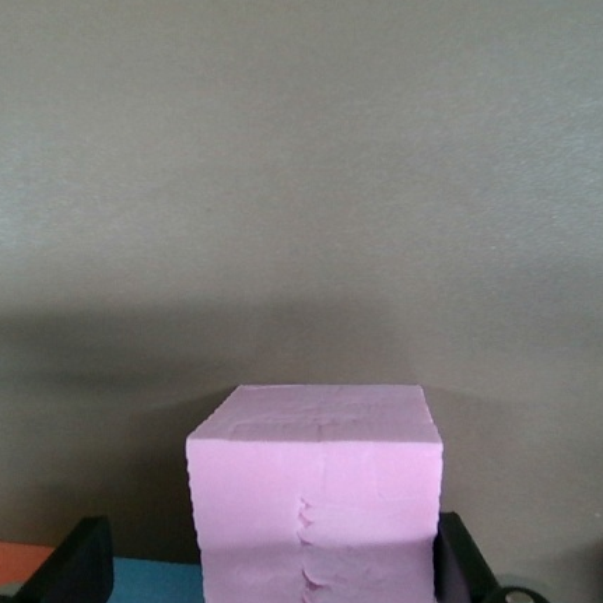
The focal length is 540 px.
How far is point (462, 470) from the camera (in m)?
0.19
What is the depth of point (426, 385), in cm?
18.4
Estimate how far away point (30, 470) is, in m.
0.20
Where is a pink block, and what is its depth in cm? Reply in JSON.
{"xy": [314, 477], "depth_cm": 13.9}
